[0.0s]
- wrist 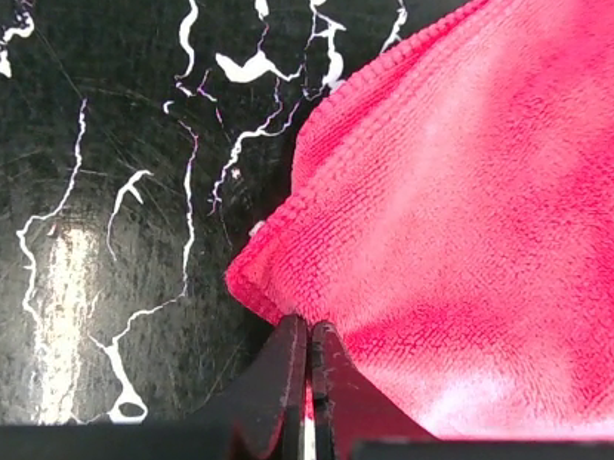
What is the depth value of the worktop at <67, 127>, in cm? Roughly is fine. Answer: 17 cm.
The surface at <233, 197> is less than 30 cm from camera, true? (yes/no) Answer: Yes.
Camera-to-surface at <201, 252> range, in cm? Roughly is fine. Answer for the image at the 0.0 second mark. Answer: 17 cm.
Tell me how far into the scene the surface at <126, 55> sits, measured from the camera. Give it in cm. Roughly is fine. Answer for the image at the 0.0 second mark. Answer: 17 cm.
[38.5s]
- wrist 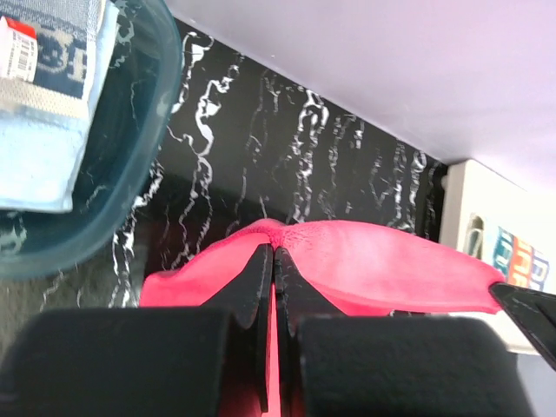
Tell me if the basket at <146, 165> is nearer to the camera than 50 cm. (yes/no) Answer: Yes.
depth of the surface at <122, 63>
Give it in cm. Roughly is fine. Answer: 33 cm.
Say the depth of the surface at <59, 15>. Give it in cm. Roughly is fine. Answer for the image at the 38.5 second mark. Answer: 24 cm.
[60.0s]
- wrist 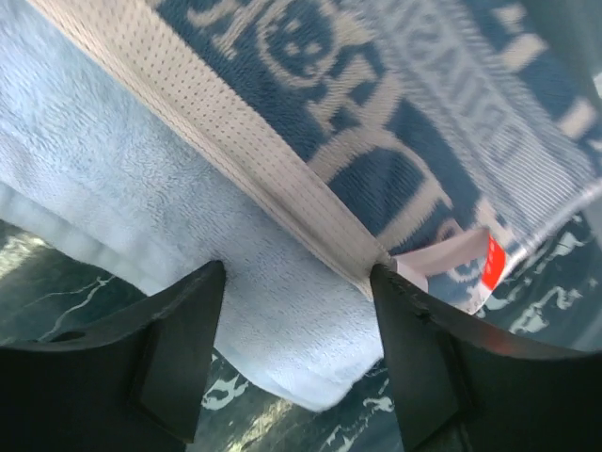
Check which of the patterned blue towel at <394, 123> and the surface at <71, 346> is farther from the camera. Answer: The patterned blue towel at <394, 123>.
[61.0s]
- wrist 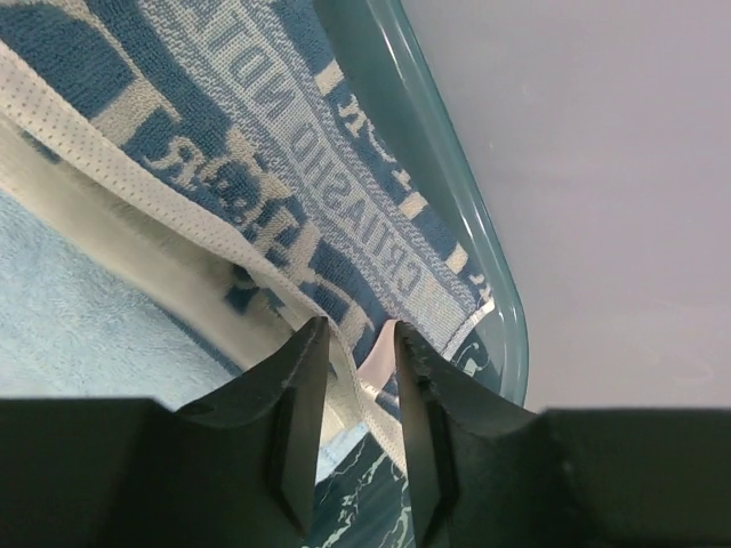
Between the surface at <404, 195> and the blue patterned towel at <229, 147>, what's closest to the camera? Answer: The blue patterned towel at <229, 147>.
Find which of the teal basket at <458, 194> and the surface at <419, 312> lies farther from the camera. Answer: The teal basket at <458, 194>.
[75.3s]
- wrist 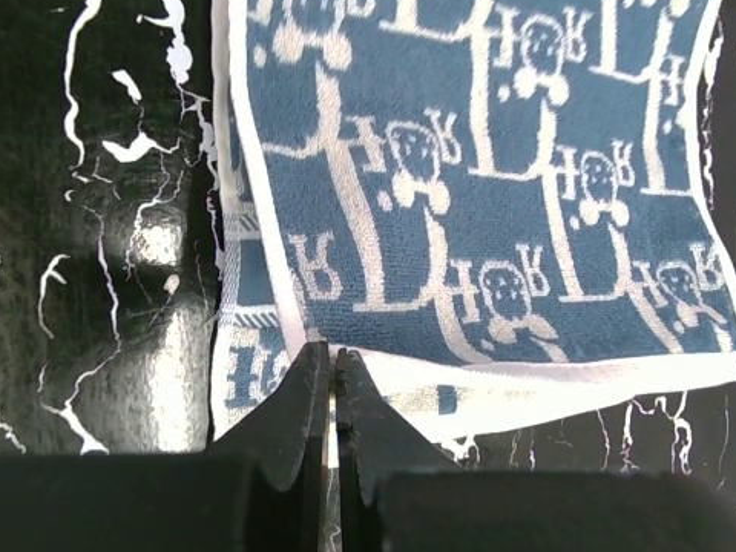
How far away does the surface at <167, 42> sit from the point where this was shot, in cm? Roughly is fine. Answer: 20 cm.
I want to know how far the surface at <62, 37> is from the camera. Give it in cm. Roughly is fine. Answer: 18 cm.
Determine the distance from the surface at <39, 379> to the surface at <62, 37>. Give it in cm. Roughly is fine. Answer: 11 cm.
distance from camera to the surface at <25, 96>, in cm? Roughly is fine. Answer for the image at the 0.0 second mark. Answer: 16 cm.
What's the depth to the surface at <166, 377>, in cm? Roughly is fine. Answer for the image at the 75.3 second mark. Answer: 21 cm.
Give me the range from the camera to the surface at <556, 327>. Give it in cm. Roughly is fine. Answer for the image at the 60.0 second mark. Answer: 27 cm.
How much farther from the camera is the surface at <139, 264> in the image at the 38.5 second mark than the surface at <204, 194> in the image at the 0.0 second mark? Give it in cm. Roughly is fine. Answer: 16 cm.
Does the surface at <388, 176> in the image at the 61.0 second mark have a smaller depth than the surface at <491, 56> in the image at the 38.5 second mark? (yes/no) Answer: Yes.
